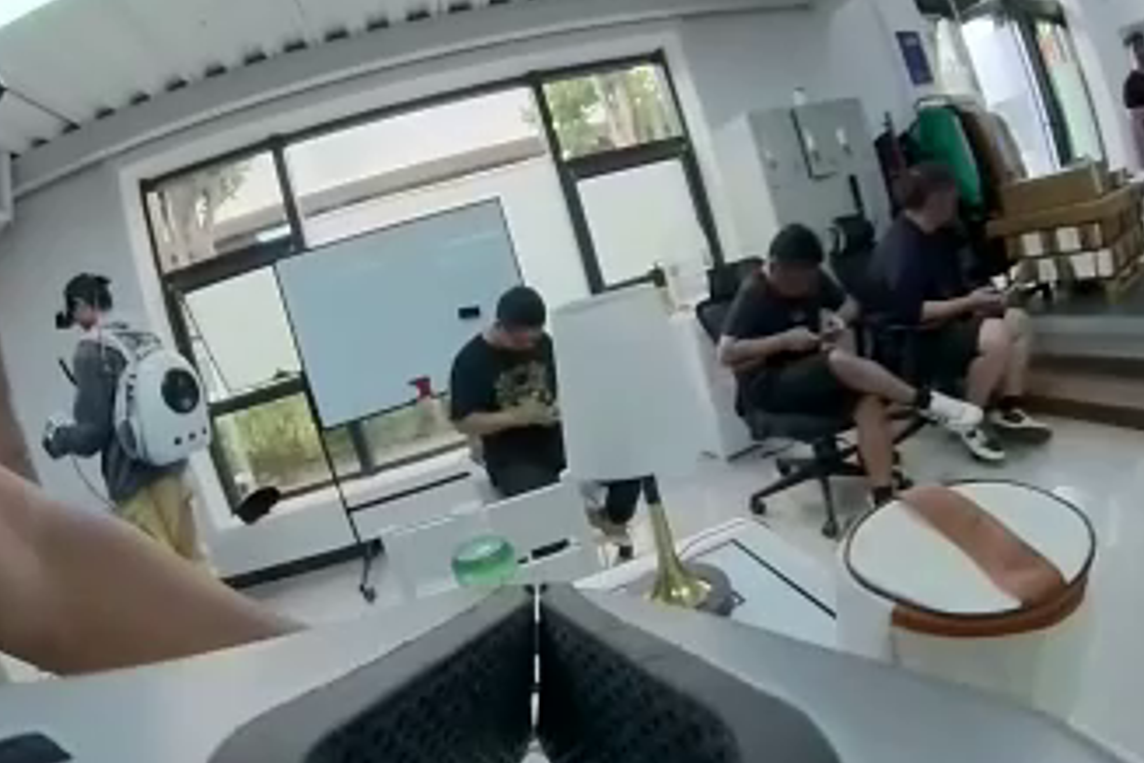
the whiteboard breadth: 1.16 m
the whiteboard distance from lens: 2.63 m
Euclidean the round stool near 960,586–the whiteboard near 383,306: 2.60 m
